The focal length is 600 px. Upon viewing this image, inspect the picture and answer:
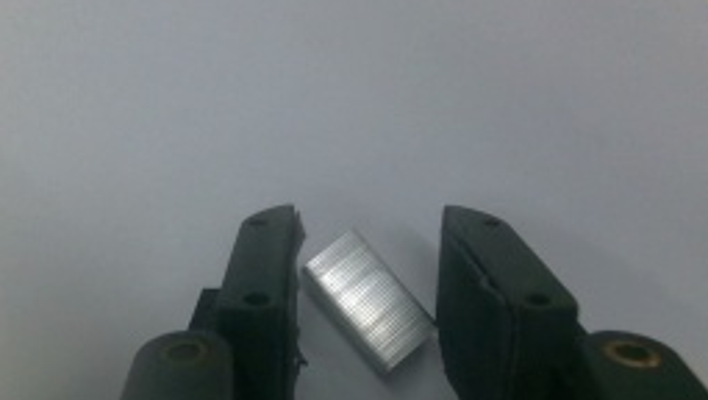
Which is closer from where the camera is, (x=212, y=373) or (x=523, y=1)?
(x=212, y=373)

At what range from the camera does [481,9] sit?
13.7cm

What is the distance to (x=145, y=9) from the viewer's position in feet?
0.426

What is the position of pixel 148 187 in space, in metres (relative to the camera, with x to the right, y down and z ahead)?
(-0.041, -0.002, 0.117)

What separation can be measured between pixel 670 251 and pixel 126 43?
4.70 inches

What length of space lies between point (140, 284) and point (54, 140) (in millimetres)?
36

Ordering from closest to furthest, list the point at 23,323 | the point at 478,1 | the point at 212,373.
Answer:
1. the point at 212,373
2. the point at 23,323
3. the point at 478,1

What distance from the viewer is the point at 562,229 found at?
0.122 meters

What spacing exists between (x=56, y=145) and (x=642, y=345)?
0.108 meters

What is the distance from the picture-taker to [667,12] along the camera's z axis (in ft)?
0.462

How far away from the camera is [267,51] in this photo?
0.129m

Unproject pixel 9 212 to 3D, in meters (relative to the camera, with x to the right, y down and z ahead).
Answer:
(-0.067, 0.002, 0.113)

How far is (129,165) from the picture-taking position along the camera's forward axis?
118 millimetres

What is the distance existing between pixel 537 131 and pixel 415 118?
1.00 inches

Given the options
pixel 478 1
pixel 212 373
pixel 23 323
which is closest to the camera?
pixel 212 373

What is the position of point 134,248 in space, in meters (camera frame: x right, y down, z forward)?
(-0.042, 0.009, 0.113)

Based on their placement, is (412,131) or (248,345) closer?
(248,345)

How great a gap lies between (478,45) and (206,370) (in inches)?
3.82

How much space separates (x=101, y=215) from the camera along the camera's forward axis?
4.51 inches

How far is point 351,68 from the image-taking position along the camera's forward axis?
129mm

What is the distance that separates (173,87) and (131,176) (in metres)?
0.021

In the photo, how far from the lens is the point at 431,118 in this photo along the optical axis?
0.127 m
